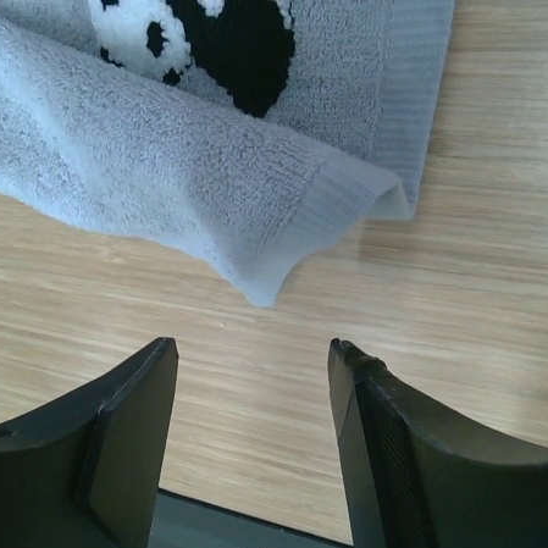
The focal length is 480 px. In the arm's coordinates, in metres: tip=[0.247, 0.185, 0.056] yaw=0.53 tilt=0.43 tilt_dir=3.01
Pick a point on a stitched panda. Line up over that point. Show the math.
Stitched panda: pixel (239, 42)
Where the gripper would land: (291, 277)
Error right in the image ≈ -0.017 m
Error up in the image ≈ 0.082 m
Image right, in the arm's axes = (cos(yaw), sin(yaw)) = (cos(0.53), sin(0.53)) = (0.863, 0.506)
Image up, in the arm's axes = (-sin(yaw), cos(yaw)) = (-0.506, 0.863)
Move = error right × image right + error up × image up = -0.017 × (0.863, 0.506) + 0.082 × (-0.506, 0.863) = (-0.056, 0.062) m
New position = tip + move = (0.247, 0.185) + (-0.056, 0.062) = (0.191, 0.247) m
Length of the move = √((-0.056)² + 0.062²) = 0.084 m
Lined up before the move (within 0.02 m)? 0.084 ≥ 0.02, so no
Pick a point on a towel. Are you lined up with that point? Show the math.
Towel: pixel (228, 133)
Where the gripper would land: (291, 277)
Error right in the image ≈ -0.010 m
Error up in the image ≈ 0.064 m
Image right, in the arm's axes = (cos(yaw), sin(yaw)) = (cos(0.53), sin(0.53)) = (0.863, 0.506)
Image up, in the arm's axes = (-sin(yaw), cos(yaw)) = (-0.506, 0.863)
Move = error right × image right + error up × image up = -0.010 × (0.863, 0.506) + 0.064 × (-0.506, 0.863) = (-0.041, 0.050) m
New position = tip + move = (0.247, 0.185) + (-0.041, 0.050) = (0.206, 0.235) m
Length of the move = √((-0.041)² + 0.050²) = 0.065 m
Lined up (within 0.02 m)? 0.065 ≥ 0.02, so no
